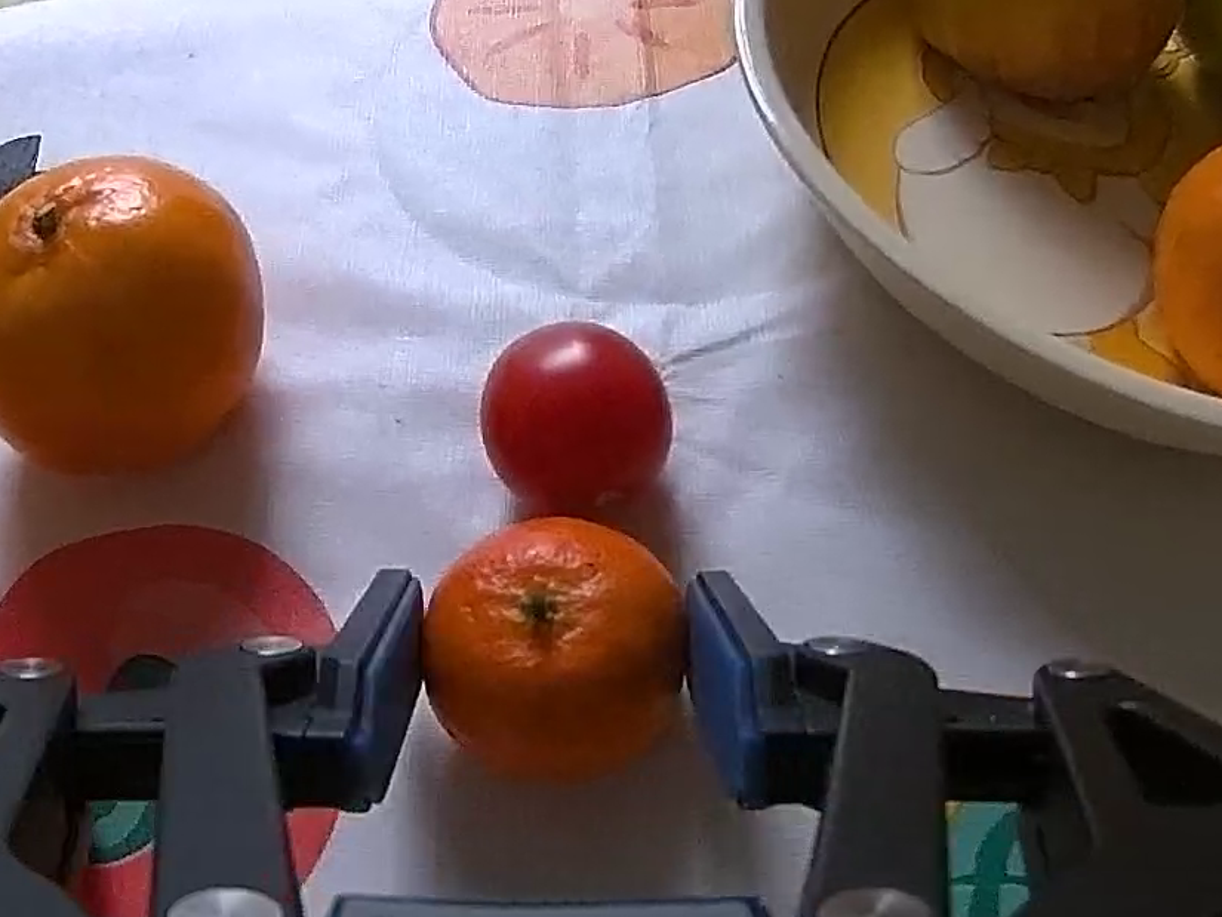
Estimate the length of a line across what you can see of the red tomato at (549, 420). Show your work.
Actual span ≈ 3.2 cm
Opposite edges: (479, 420), (673, 420)
Span in pixels = 673 − 479 = 194 px
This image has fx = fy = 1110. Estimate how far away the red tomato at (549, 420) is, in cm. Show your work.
Distance from the camera = focal length × actual span ÷ span in pixels = 1110 × 3.2 ÷ 194 = 18.3 cm
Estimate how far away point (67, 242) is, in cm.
17.5
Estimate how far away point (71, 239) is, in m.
0.175
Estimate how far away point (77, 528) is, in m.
0.195
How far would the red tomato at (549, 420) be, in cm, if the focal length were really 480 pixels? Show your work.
Distance from the camera = focal length × actual span ÷ span in pixels = 480 × 3.2 ÷ 194 = 7.9 cm
